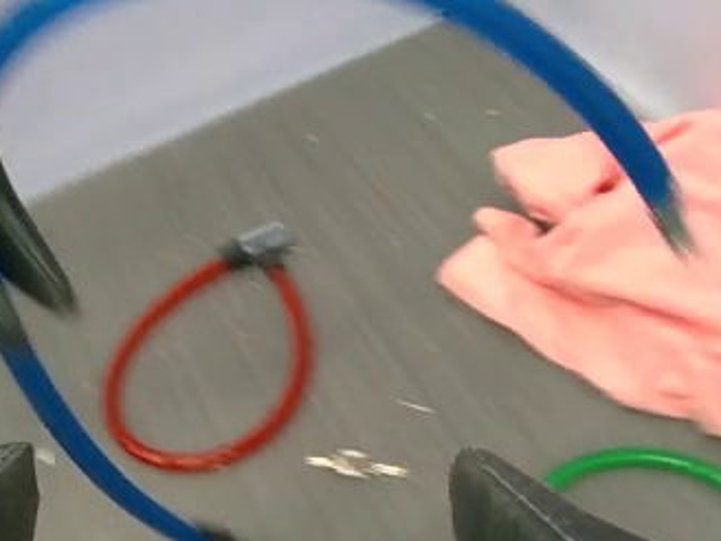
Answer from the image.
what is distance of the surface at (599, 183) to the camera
approximately 66.8 cm
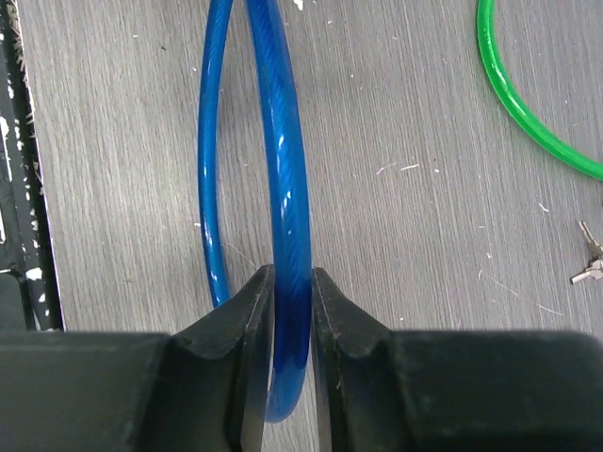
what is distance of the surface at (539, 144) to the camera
approximately 31.9 cm
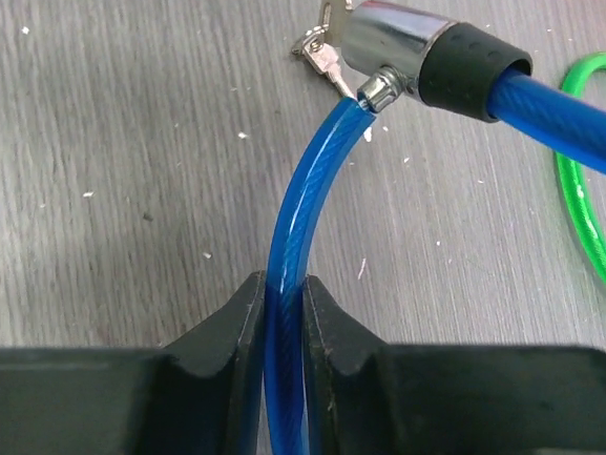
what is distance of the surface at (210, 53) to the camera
approximately 16.1 cm
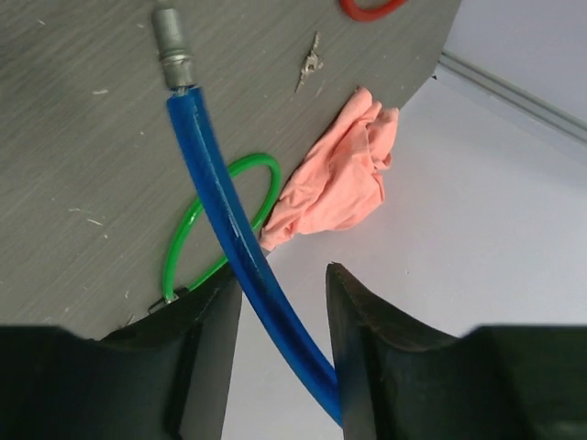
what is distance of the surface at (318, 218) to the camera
approximately 64.3 cm
